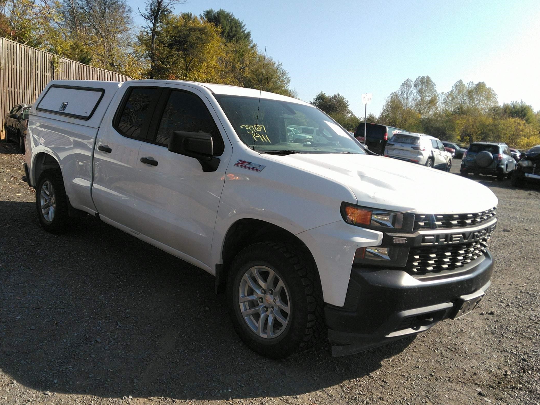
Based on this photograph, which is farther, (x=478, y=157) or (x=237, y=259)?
(x=478, y=157)

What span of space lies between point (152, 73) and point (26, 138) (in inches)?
1129

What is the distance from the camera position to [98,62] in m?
27.8

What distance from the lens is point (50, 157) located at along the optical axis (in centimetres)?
567

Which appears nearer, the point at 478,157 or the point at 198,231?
the point at 198,231

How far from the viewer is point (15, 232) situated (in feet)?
18.6

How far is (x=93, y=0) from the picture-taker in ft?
129

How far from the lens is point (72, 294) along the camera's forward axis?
4.07 m

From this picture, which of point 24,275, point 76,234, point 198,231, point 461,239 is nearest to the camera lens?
point 461,239

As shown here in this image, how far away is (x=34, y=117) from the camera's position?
5.95 m

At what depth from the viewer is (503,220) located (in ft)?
33.1

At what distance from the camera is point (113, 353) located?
3188 mm

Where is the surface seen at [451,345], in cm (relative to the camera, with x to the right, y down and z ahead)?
(155, 123, 387)

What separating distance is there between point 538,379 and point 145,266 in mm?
3812

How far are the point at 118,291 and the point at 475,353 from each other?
3.24 meters

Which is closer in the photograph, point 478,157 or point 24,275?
point 24,275

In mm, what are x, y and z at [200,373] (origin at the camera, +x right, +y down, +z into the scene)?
(-488, 1194, 3070)

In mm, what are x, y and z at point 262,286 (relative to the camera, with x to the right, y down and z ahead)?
(-54, 622, 3277)

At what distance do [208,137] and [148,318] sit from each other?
1.65 m

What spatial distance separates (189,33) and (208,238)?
31988 millimetres

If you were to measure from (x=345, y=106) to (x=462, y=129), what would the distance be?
19.8m

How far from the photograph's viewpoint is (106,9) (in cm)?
3880

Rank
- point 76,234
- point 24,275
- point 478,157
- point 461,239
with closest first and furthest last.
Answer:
point 461,239 < point 24,275 < point 76,234 < point 478,157
